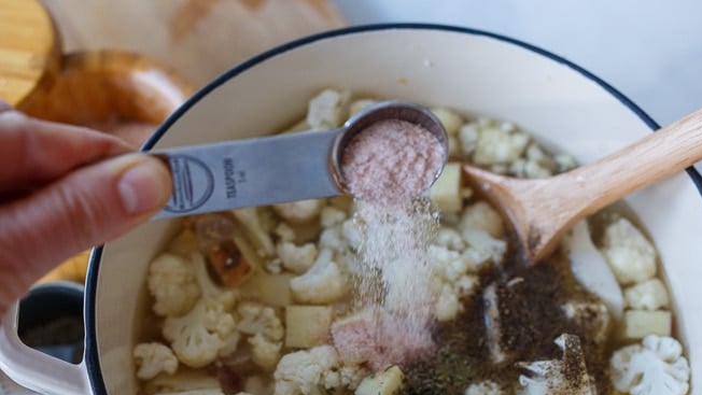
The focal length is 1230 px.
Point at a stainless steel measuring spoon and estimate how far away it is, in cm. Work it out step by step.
Position in the image: (276, 164)
Edges: (153, 217), (439, 123)
Span in the image = √((439 − 153)² + (217 − 123)²) = 301 px
Physical span ≈ 9.9 cm
Depth = focal length × physical span / span in the image = 1230 × 9.9 / 301 = 40.5 cm
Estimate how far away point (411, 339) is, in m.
0.459
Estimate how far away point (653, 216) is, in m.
0.484
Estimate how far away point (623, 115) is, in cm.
46.7
